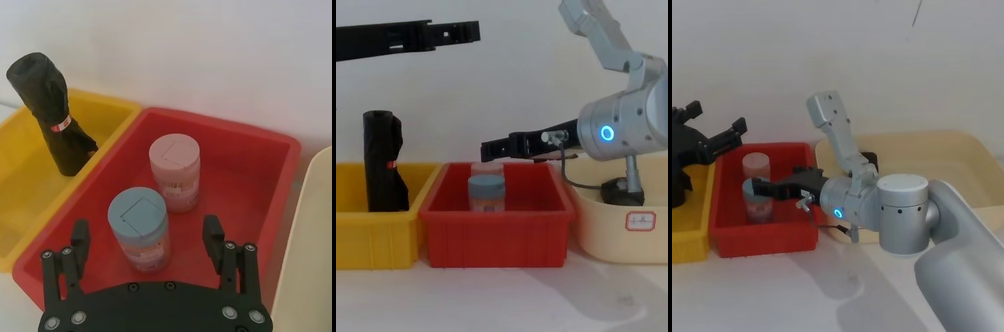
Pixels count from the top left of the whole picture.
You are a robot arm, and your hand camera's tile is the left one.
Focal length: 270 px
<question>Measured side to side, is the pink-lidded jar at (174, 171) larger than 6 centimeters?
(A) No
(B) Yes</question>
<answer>(A) No</answer>
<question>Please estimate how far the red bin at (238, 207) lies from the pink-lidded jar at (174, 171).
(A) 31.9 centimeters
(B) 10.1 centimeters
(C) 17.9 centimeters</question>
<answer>(B) 10.1 centimeters</answer>
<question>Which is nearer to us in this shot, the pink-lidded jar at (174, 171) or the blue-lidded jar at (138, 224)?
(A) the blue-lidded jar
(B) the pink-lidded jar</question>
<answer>(A) the blue-lidded jar</answer>
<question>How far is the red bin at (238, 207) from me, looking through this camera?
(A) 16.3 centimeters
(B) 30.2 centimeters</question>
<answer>(B) 30.2 centimeters</answer>
